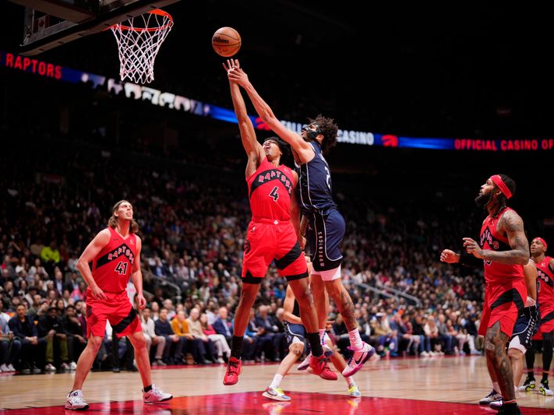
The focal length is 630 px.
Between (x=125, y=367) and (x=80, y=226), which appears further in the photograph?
(x=80, y=226)

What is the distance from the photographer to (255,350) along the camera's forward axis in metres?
14.4

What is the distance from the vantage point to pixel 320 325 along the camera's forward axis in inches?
262

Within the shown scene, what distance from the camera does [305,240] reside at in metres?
6.73

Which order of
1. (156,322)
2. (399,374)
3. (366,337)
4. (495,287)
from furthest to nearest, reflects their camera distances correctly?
(366,337) > (156,322) > (399,374) > (495,287)

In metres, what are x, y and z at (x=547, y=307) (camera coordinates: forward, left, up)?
(8.82, -3.75, -1.40)

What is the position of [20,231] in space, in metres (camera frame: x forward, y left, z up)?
(15.93, 6.50, -0.61)

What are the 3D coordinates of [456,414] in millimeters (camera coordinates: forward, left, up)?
(5513, -1564, -1802)

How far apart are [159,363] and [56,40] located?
26.5 feet

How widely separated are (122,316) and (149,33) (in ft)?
14.9

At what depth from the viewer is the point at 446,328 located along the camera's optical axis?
769 inches

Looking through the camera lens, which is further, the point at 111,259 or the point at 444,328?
the point at 444,328

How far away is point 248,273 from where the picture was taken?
18.4 feet

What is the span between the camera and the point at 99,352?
11.3 metres

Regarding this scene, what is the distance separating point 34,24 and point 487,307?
5720 mm

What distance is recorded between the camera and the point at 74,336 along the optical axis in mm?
11445

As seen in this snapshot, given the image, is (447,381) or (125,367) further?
(125,367)

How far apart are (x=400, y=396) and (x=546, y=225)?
27.4 m

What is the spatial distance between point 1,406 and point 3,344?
510cm

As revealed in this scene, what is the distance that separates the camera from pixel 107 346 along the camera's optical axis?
1178cm

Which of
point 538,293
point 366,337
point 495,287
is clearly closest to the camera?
point 495,287

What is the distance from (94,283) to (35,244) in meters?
10.3

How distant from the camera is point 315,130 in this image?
21.0 feet
